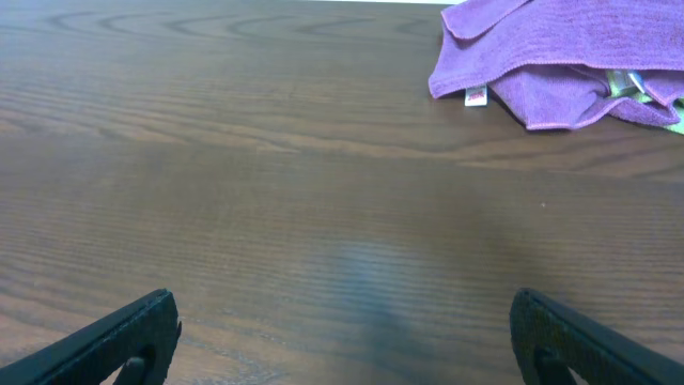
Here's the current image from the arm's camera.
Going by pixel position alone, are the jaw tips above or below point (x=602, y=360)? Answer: above
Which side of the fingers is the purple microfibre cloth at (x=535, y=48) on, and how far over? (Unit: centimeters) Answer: 17.5 cm to the right
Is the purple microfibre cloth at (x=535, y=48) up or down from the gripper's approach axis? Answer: up
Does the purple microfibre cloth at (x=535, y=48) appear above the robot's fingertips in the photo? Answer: yes
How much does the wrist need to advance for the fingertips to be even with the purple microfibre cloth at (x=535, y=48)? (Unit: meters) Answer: about 0.264 m
